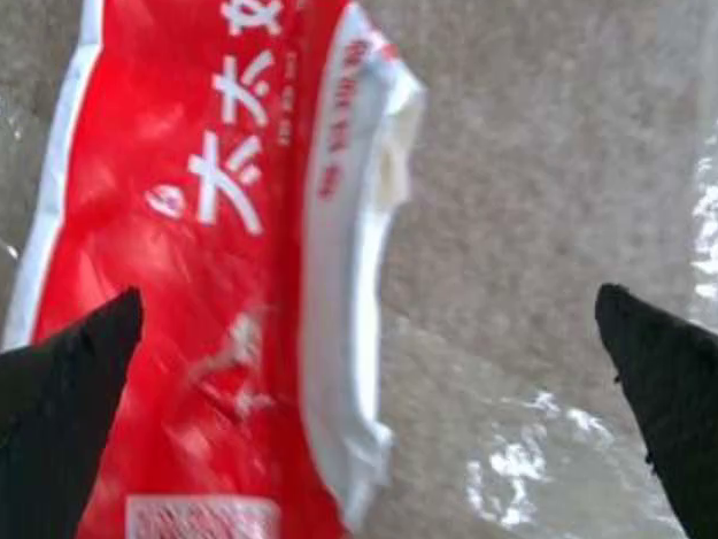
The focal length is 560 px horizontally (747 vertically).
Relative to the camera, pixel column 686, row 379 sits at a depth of 10.0 centimetres.
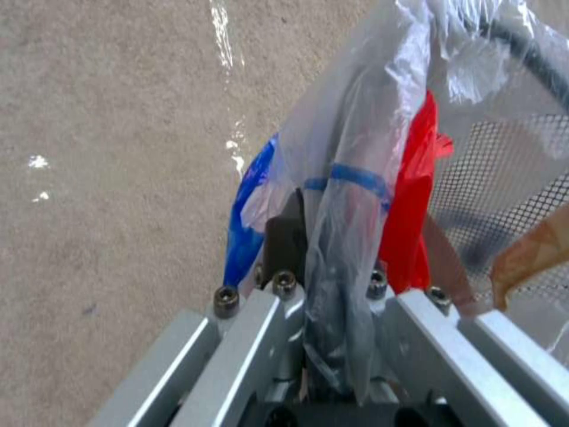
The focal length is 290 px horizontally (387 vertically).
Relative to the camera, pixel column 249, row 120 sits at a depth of 47.7 centimetres.
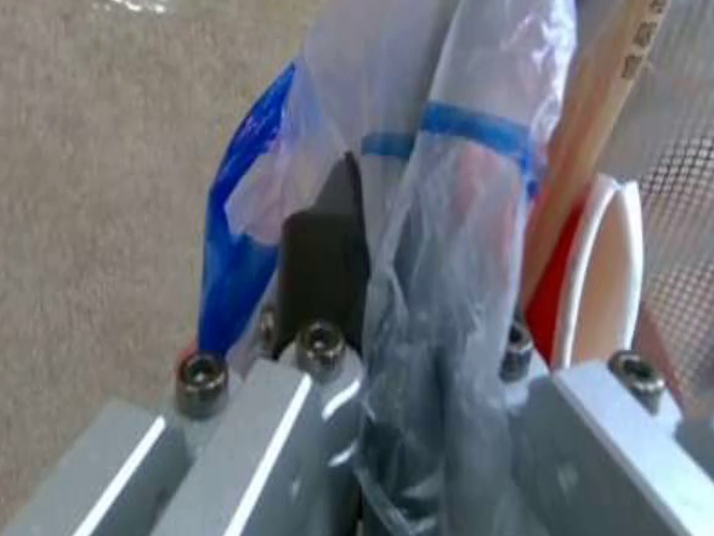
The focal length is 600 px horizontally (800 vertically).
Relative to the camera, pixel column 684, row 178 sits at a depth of 19.1 centimetres.
